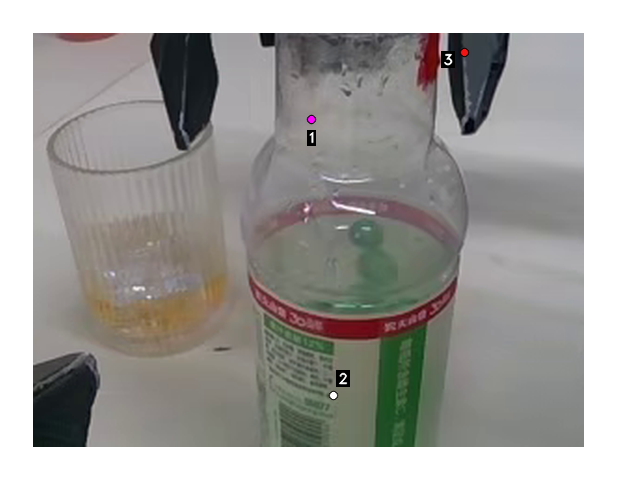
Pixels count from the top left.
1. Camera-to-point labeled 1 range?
Approx. 182 millimetres.
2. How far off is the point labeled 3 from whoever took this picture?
Approx. 200 millimetres.
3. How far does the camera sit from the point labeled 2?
Approx. 206 millimetres.
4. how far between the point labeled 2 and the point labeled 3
Approx. 99 millimetres.
